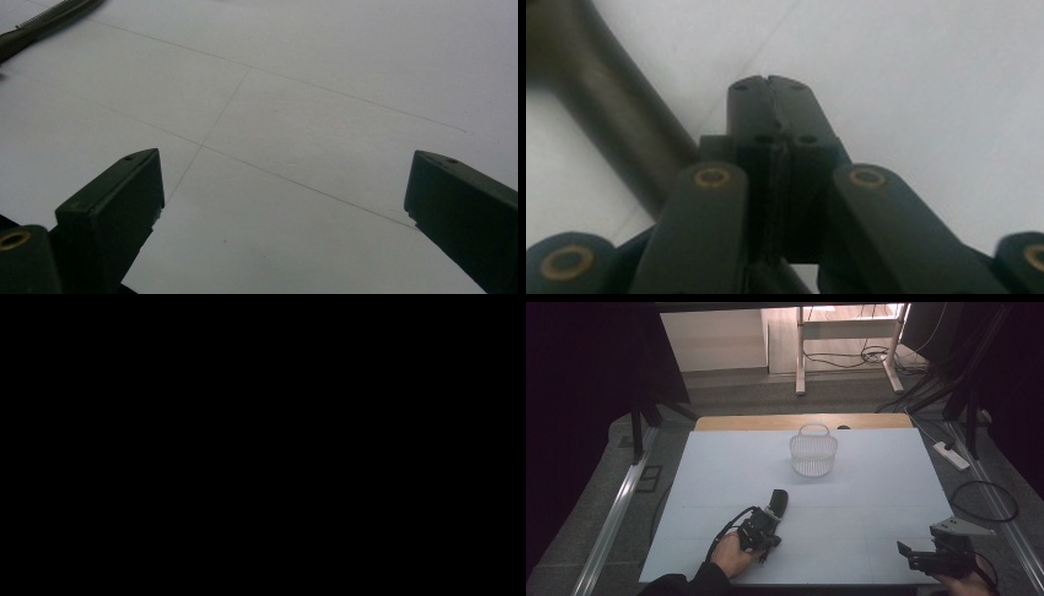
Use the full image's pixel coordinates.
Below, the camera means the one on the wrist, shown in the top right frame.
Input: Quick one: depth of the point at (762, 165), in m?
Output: Depth: 0.084 m.
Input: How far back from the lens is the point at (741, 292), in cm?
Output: 6.4 cm.
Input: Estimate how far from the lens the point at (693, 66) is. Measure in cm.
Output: Maybe 11.1 cm.
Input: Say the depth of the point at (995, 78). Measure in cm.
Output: I'd say 13.7 cm.
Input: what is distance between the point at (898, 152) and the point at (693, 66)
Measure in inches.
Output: About 2.4 in.
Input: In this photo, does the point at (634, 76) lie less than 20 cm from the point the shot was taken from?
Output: Yes.
